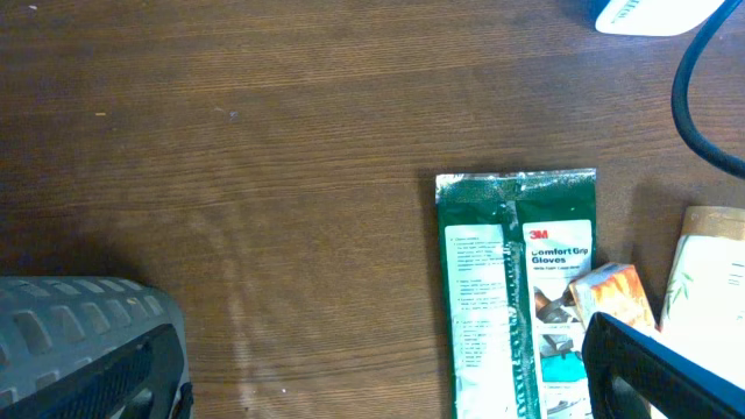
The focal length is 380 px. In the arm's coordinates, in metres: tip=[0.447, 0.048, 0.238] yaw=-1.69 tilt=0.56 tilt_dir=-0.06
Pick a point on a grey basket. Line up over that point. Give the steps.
Grey basket: at (71, 315)
Where the gripper would land: (382, 277)
Error right in the image ≈ -0.183 m
Error up in the image ≈ -0.018 m
Image right, in the arm's axes = (cos(yaw), sin(yaw)) = (cos(-1.69), sin(-1.69)) = (-0.119, -0.993)
Image up, in the arm's axes = (-sin(yaw), cos(yaw)) = (0.993, -0.119)
Move = error right × image right + error up × image up = -0.183 × (-0.119, -0.993) + (-0.018) × (0.993, -0.119) = (0.004, 0.184) m
Goal = tip + move = (0.447, 0.048) + (0.004, 0.184) = (0.451, 0.232) m
Length of the move = √(0.004² + 0.184²) = 0.184 m
Already lined up (within 0.02 m)? 0.184 ≥ 0.02, so no
